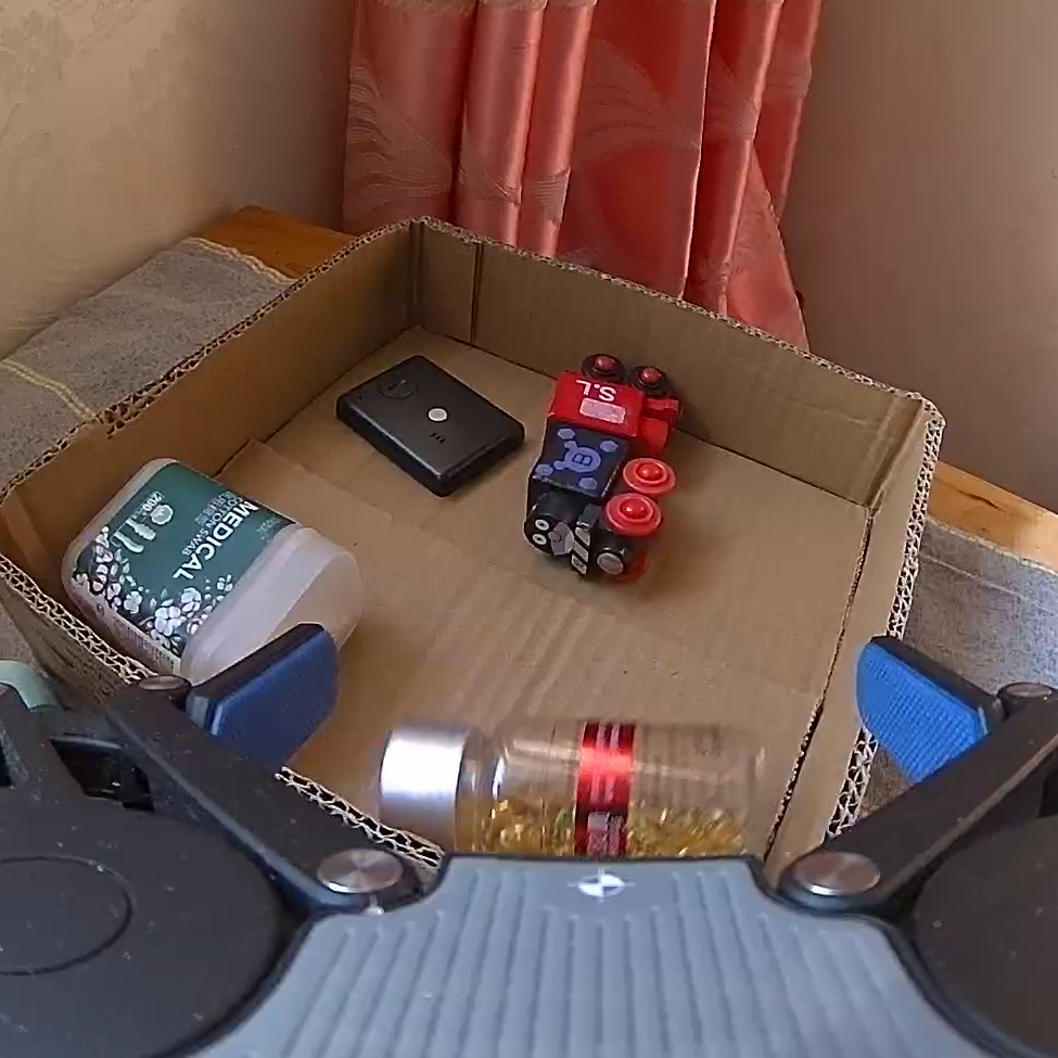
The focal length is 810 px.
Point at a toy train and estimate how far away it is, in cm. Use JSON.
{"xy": [600, 476], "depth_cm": 29.5}
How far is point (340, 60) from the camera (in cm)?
52.1
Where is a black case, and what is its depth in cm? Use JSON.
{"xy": [443, 453], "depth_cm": 32.0}
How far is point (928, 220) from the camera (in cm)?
93.7
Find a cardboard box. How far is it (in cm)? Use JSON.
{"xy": [787, 546], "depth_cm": 32.7}
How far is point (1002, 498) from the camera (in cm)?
39.3
